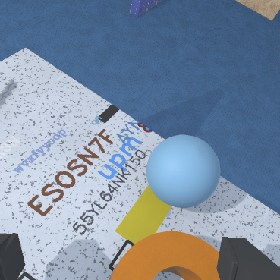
Along its own axes, the gripper should go toward the ball by 3.0 cm to the right and 2.3 cm up.
Moving straight along its axis, the tool tip reaches the level of the ball after 3.3 cm.
